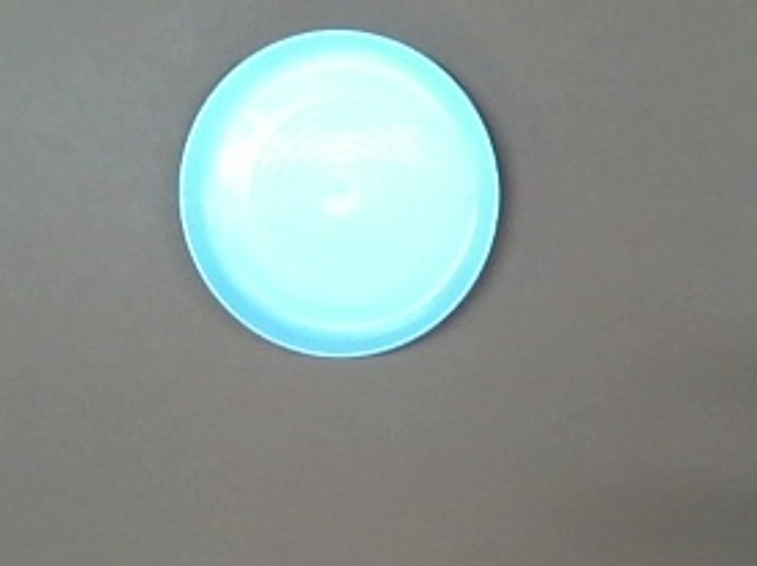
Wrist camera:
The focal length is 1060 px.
Wider than 30cm? I mean the light blue plate. Nope
